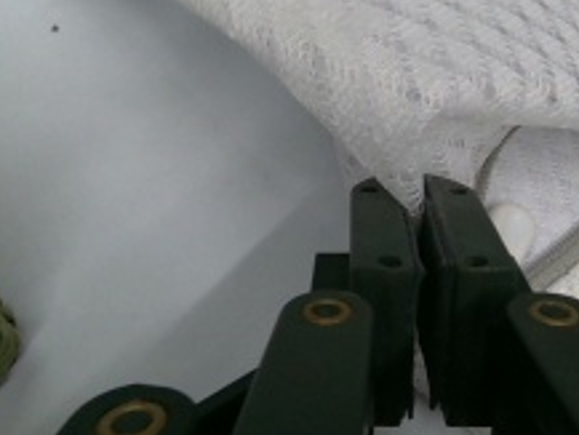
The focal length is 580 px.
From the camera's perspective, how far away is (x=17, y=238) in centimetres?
11.3

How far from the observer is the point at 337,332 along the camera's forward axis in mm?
66

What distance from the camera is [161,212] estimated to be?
115 mm

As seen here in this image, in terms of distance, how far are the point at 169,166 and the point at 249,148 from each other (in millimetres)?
16

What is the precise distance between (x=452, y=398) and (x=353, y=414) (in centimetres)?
2.8

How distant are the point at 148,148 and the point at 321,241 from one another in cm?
3.8

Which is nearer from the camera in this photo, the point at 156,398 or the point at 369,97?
the point at 156,398

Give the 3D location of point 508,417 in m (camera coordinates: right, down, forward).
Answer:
(0.028, 0.026, 0.070)

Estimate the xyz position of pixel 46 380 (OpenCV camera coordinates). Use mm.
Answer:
(-42, 29, 108)

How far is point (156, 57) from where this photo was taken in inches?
4.81

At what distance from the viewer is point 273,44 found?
0.097 metres

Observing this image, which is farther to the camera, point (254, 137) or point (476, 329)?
point (254, 137)

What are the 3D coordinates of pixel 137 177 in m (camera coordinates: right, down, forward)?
(-0.029, -0.008, 0.116)

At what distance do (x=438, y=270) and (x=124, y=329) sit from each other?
6.1 cm

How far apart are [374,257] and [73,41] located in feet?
0.267

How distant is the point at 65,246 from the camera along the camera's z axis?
0.370 feet

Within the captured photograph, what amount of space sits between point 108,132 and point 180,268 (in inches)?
1.20

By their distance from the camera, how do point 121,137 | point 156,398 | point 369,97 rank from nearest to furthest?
1. point 156,398
2. point 369,97
3. point 121,137

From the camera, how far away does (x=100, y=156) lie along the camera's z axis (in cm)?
11.7

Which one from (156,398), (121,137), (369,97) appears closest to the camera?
(156,398)

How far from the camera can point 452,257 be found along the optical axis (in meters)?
0.075

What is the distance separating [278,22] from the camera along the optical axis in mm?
99
